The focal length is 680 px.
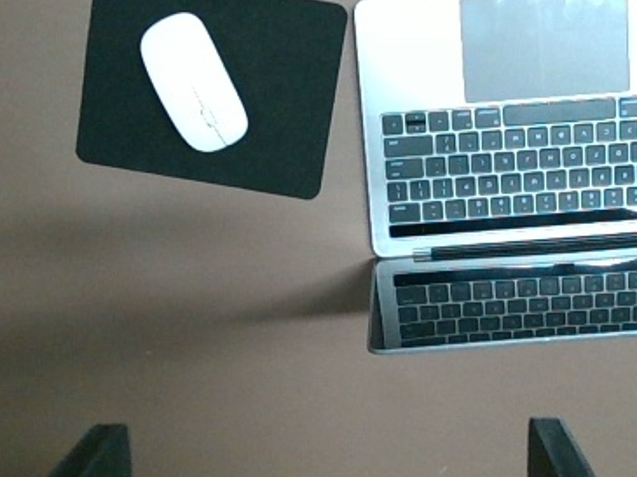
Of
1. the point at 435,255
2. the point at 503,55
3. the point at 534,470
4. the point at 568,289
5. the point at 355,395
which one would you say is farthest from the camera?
the point at 355,395

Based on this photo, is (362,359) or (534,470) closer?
(534,470)

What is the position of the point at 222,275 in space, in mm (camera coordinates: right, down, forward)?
(-80, 30, 588)

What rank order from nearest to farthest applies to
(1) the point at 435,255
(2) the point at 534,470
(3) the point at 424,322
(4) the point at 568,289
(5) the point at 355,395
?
(2) the point at 534,470
(3) the point at 424,322
(4) the point at 568,289
(1) the point at 435,255
(5) the point at 355,395

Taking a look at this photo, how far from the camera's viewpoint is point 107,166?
57.5cm

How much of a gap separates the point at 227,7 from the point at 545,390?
420mm

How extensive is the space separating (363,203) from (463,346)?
21.9 centimetres

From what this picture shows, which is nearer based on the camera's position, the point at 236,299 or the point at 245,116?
the point at 245,116

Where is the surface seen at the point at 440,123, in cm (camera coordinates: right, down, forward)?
(9.9, -9.3, 53.8)

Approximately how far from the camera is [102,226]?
587mm

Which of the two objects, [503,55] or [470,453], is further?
[470,453]

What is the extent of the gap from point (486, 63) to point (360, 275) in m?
0.204

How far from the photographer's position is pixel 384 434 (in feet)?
1.996

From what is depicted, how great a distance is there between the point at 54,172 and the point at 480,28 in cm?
37.0

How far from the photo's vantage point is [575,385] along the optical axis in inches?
22.99

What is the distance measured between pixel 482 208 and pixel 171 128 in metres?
0.264

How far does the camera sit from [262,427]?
2.021 ft

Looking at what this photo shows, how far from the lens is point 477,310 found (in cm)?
41.9

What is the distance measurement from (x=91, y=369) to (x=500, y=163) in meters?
0.393

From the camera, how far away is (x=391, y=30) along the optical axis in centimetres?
52.6

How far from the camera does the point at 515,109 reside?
53.0 centimetres

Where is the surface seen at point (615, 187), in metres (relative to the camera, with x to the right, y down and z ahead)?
(0.245, -0.041, 0.539)

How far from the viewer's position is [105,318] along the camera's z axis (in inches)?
23.83
